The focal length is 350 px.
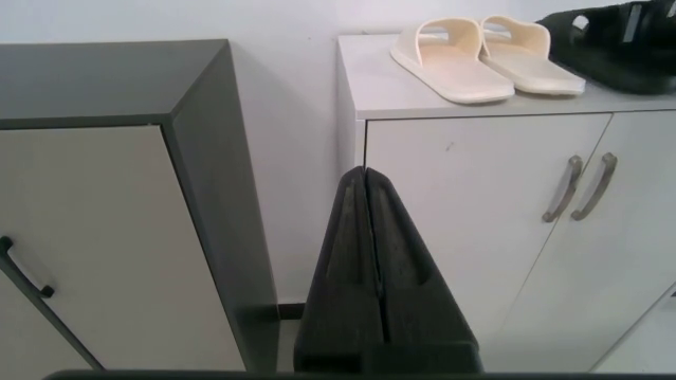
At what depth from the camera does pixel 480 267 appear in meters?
0.484

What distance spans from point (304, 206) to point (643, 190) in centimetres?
54.2

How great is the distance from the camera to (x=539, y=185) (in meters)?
0.418

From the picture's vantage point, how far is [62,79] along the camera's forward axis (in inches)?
16.22

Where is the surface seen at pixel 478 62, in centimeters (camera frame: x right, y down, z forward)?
(17.4, -15.7, 42.8)

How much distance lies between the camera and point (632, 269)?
1.704ft

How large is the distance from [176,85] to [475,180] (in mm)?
365

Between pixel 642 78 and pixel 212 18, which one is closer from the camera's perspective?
pixel 642 78

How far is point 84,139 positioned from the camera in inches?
13.44

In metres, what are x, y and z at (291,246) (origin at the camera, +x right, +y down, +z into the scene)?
(-0.103, 0.126, 0.771)

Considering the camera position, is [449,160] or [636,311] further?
[636,311]

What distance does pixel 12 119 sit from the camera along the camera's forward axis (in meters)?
0.331

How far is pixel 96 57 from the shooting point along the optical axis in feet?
1.565

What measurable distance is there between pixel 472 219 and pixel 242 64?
1.423 ft

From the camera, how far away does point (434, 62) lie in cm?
42.6

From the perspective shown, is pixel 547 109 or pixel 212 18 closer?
pixel 547 109

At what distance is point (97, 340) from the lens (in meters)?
0.508

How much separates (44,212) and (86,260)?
7.7 centimetres

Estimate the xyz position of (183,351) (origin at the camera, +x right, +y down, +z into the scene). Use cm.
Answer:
(-24.2, 25.4, 53.4)

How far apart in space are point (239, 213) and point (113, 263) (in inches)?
7.28

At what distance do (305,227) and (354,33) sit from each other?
0.395 meters
